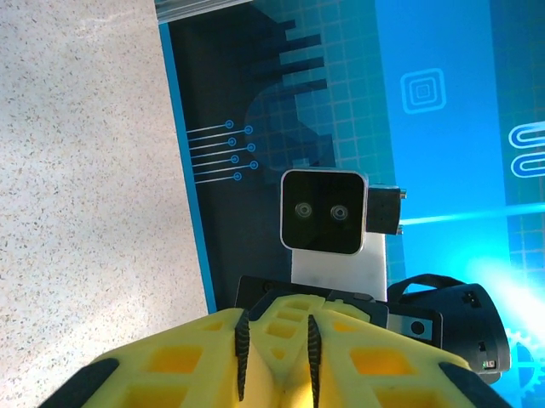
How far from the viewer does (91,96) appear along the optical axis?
424 mm

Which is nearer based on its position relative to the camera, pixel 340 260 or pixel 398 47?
pixel 340 260

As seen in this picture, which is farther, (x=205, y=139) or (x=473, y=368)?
(x=205, y=139)

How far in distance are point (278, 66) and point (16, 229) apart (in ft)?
1.746

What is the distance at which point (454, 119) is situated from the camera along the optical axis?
61.4 centimetres

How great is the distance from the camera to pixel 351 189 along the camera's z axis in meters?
0.161

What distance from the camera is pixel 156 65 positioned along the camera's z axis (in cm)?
60.4

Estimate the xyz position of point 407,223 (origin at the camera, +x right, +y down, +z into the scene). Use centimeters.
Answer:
(26.7, 3.9, 65.5)

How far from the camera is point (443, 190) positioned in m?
0.633

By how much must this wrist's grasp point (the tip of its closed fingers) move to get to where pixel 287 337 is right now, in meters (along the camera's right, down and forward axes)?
(0.004, 0.011, 0.017)

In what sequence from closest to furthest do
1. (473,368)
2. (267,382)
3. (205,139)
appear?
(267,382) → (473,368) → (205,139)

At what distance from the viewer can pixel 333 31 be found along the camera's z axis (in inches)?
25.02

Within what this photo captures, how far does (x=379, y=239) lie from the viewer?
16.8cm

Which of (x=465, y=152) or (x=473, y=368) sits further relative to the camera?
(x=465, y=152)

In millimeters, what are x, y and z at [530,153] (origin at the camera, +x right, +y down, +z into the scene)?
(468, -91, 595)

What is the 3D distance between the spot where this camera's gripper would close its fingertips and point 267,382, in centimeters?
1.5

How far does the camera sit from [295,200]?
170 mm

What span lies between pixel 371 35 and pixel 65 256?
24.37 inches

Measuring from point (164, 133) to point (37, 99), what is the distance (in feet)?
0.877

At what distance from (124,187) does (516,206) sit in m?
0.679

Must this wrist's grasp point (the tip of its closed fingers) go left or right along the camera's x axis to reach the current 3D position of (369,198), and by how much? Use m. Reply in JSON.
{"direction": "right", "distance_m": 0.046}

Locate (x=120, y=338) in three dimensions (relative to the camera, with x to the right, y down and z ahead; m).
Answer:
(-0.193, 0.172, 0.418)

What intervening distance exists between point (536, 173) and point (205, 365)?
73.3 centimetres

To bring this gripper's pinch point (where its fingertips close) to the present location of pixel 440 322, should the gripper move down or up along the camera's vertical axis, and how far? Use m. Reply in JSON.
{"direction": "down", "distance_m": 0.022}

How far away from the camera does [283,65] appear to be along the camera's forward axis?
26.09 inches

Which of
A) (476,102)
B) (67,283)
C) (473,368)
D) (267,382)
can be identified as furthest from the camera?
(476,102)

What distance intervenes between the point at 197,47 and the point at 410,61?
427 mm
